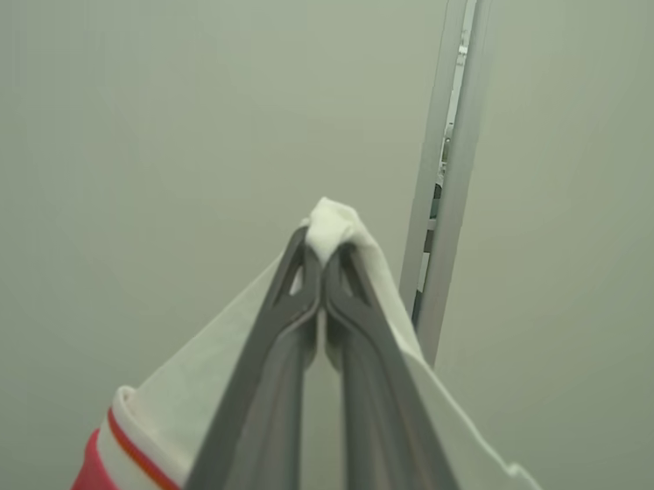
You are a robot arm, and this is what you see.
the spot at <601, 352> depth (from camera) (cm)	53.6
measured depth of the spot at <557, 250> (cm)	50.5
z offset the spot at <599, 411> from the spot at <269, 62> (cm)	12.6
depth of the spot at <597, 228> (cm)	50.3
